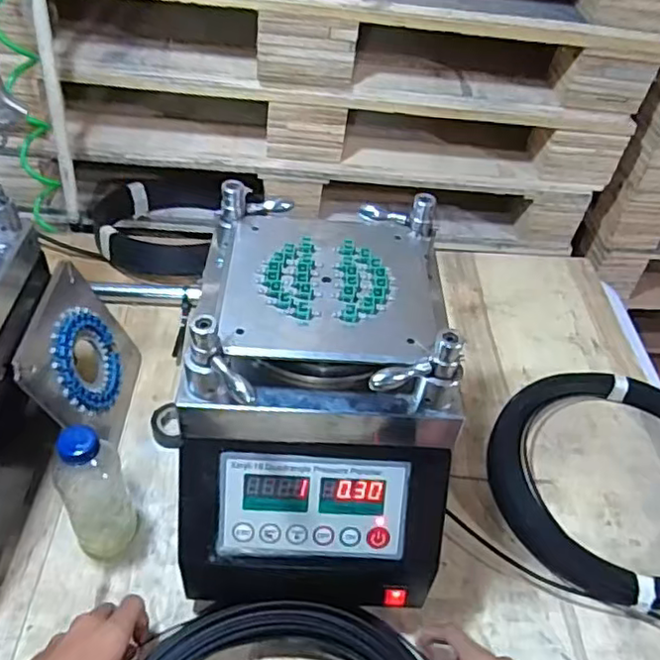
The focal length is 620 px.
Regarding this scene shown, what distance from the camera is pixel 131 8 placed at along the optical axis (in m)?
1.02

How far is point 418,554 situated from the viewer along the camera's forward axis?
527 mm

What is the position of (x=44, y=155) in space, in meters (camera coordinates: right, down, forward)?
(-0.450, -0.275, 0.977)

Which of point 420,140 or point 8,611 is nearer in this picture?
point 8,611

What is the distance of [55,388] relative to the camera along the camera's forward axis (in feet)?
2.03

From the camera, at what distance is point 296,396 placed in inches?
18.62

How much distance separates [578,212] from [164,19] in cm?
76.8

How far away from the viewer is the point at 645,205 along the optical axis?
1055 millimetres

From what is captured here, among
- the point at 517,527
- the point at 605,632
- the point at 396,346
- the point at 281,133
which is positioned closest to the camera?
the point at 396,346

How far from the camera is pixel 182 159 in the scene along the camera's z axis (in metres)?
0.99

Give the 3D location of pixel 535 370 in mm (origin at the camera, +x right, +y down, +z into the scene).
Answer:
(274, 53, 827)

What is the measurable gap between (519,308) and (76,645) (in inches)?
27.74

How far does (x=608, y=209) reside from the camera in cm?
110.2

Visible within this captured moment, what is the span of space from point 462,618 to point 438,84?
0.75m

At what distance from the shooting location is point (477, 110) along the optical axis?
921 millimetres

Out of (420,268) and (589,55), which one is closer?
(420,268)

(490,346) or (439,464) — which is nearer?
(439,464)

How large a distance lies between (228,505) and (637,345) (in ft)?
2.25

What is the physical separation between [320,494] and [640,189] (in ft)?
2.75

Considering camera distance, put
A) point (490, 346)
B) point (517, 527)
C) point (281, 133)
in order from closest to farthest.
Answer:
point (517, 527) → point (490, 346) → point (281, 133)

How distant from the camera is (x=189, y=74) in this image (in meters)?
0.91

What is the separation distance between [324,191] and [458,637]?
2.369ft

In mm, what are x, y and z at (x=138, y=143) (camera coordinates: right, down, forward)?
(-305, -297, 989)
